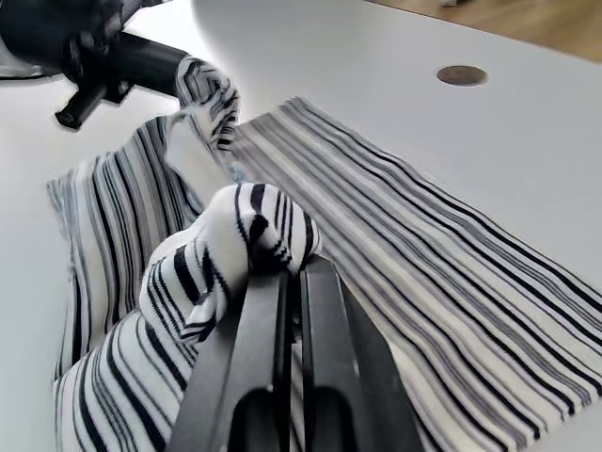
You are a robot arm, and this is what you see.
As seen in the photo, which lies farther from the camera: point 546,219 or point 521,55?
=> Point 521,55
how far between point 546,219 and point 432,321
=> 0.117 meters
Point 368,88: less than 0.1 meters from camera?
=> No
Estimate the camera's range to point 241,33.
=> 0.483 meters
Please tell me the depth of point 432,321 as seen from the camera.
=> 0.161 meters
